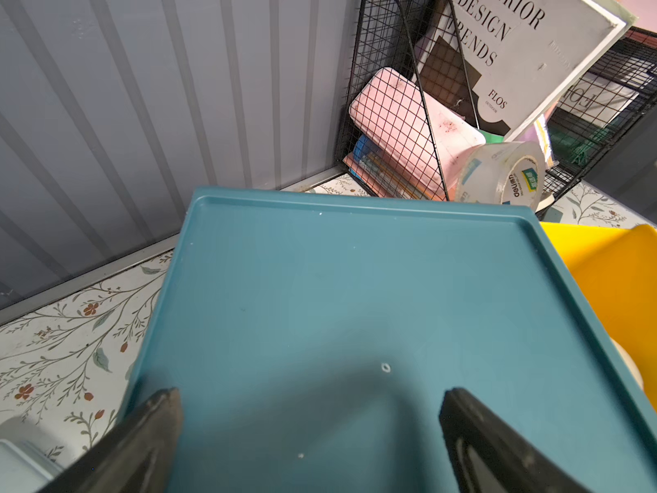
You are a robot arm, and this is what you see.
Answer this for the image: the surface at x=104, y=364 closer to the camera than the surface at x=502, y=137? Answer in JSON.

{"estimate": true}

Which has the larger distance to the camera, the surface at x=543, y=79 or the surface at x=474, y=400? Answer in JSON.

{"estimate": "surface at x=543, y=79"}

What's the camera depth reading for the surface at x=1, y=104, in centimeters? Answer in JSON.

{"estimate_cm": 21.9}

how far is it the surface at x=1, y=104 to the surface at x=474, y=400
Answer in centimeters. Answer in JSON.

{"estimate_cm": 39.3}

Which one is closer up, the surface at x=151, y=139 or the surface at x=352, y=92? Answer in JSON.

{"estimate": "surface at x=151, y=139"}

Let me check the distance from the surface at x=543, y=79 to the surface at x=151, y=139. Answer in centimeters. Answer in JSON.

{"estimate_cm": 44.2}

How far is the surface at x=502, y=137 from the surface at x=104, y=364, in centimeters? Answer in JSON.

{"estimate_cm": 54.1}

